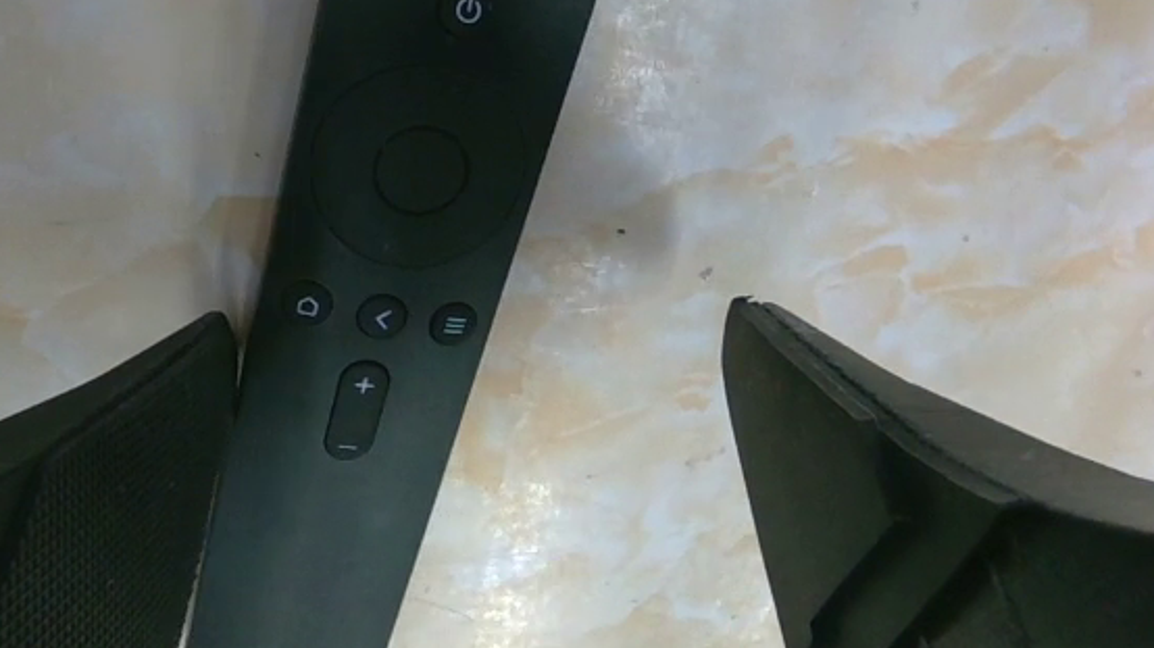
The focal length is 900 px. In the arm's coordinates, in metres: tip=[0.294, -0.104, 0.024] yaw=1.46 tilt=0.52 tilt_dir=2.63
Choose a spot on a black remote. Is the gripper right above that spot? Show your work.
Black remote: at (455, 7)
Going straight down, the gripper lands at: (491, 327)
Offset right in the picture ≈ -0.007 m
Offset up in the picture ≈ 0.054 m
Picture right, in the arm's axes = (cos(yaw), sin(yaw)) = (cos(1.46), sin(1.46)) = (0.111, 0.994)
Picture up, in the arm's axes = (-sin(yaw), cos(yaw)) = (-0.994, 0.111)
Move = offset right · picture right + offset up · picture up = -0.007 · (0.111, 0.994) + 0.054 · (-0.994, 0.111) = (-0.054, -0.001) m
New position = tip + move = (0.294, -0.104) + (-0.054, -0.001) = (0.240, -0.105) m
Distance to move = √((-0.054)² + (-0.001)²) = 0.054 m
Lined up (within 0.02 m)? 0.054 ≥ 0.02, so no
